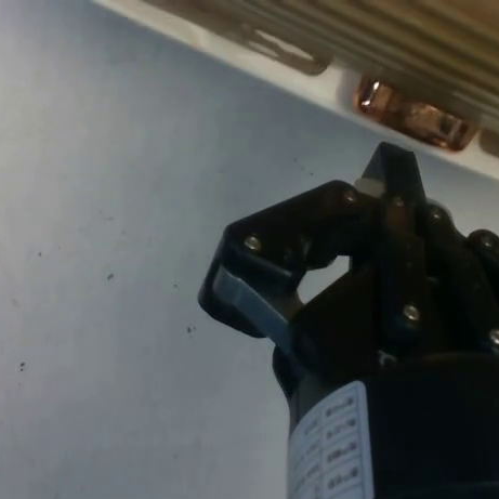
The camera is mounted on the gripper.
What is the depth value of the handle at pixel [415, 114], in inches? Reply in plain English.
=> Seen from the camera, the handle at pixel [415, 114] lies at a depth of 9.2 inches.
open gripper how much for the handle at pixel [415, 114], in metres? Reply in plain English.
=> From the image, the width of the handle at pixel [415, 114] is estimated at 0.012 metres.
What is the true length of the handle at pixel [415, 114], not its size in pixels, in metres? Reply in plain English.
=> Taking its longest dimension, the handle at pixel [415, 114] measures about 0.047 metres.
